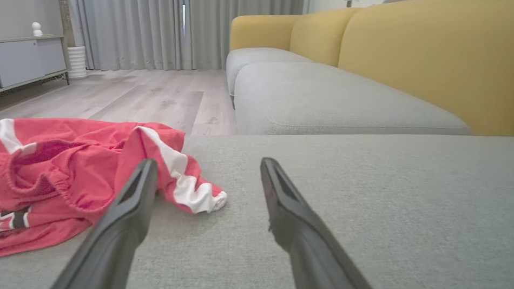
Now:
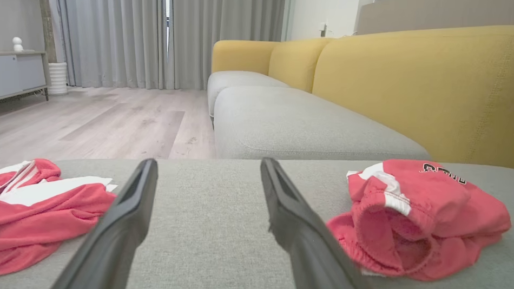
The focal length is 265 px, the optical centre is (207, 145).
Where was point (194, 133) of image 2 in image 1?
[214, 113]
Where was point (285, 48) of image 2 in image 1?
[308, 21]
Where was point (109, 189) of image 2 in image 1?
hidden
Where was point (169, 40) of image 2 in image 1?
[186, 19]
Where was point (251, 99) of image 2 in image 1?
[274, 75]
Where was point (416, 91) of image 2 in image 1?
[456, 61]
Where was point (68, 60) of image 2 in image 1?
[86, 43]
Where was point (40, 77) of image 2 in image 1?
[60, 61]
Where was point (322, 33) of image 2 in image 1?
[348, 3]
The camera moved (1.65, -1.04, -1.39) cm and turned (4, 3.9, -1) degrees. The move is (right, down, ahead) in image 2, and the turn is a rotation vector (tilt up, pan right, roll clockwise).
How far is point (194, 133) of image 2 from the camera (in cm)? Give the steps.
Match in image 1: (214, 113)
Lens distortion: small
Without the rotation = (214, 113) rotated by (-4, -3.9, 1) degrees = (196, 132)
Shift in x = 196 - 194 = 2 px, too small to triangulate
Estimated depth ~ 187.4 cm
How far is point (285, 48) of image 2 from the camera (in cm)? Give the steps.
Match in image 1: (308, 21)
Lens distortion: small
Without the rotation = (308, 21) rotated by (-4, -3.9, 1) degrees = (287, 47)
Shift in x = 287 - 285 = 2 px, too small to triangulate
Estimated depth ~ 229.3 cm
